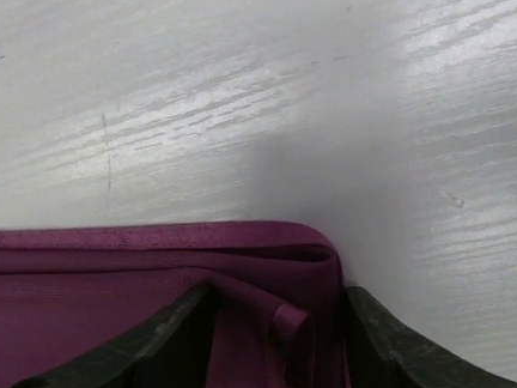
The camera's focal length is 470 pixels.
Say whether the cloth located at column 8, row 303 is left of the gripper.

yes

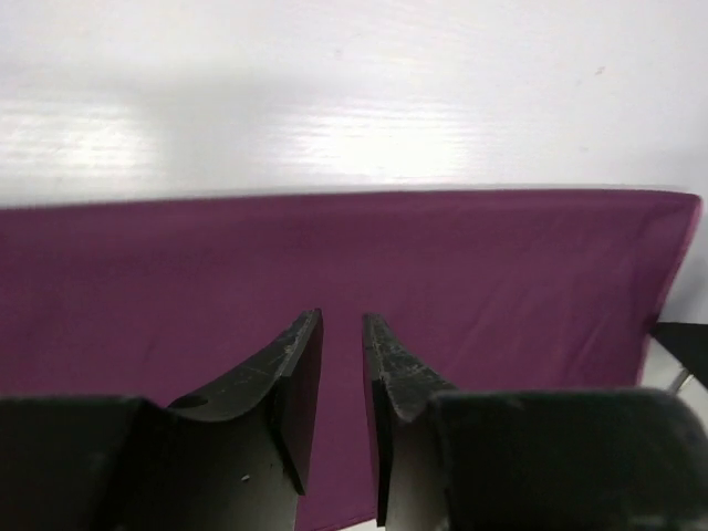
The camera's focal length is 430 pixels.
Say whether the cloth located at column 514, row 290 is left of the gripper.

no

